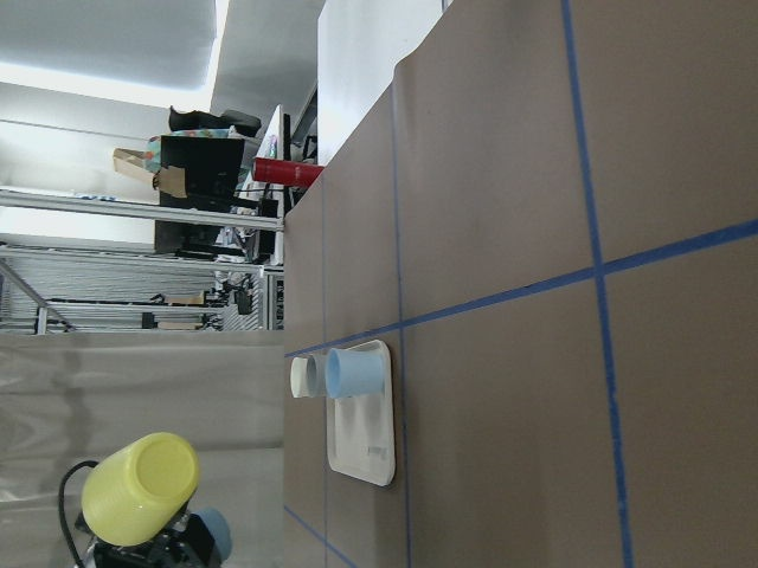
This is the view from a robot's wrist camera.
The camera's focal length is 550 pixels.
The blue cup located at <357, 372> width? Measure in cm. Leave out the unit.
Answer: 7
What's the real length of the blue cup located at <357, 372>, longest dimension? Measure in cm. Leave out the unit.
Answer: 9
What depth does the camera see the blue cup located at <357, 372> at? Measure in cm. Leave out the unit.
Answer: 81
